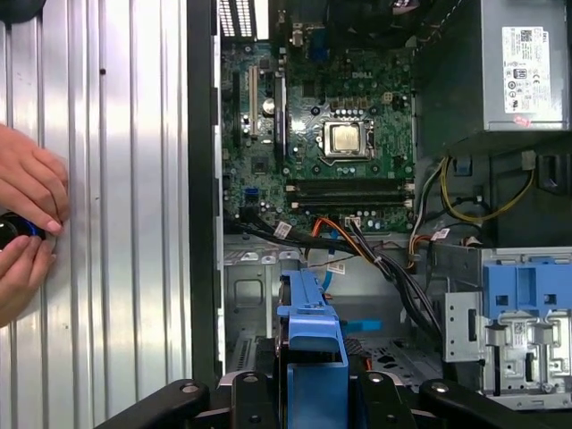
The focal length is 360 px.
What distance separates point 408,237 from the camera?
1.518 ft

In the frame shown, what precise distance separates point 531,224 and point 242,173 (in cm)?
33.5

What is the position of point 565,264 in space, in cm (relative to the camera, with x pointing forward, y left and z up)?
(30.5, -24.5, -3.9)

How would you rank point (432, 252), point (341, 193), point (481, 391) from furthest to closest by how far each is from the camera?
point (341, 193), point (432, 252), point (481, 391)

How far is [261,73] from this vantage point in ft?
1.46

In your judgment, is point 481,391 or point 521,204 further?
point 521,204

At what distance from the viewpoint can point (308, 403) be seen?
0.410ft

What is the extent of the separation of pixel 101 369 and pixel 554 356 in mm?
507

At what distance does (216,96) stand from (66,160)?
0.28 meters

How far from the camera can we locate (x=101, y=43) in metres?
0.46

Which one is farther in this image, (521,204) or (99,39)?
(99,39)

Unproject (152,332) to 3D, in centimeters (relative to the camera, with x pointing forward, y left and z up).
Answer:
(46.1, 17.3, -14.7)

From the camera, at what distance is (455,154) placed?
0.43 meters

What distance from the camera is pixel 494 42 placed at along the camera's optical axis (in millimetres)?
316

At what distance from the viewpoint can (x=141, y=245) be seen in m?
0.46

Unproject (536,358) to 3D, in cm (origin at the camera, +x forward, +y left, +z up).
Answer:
(31.4, -22.6, -12.5)

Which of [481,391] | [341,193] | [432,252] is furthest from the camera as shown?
[341,193]

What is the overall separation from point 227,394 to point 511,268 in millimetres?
284

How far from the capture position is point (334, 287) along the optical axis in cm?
47.1

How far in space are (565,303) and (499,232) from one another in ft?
0.50

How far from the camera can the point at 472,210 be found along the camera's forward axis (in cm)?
46.6

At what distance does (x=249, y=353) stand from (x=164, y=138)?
29.3 cm
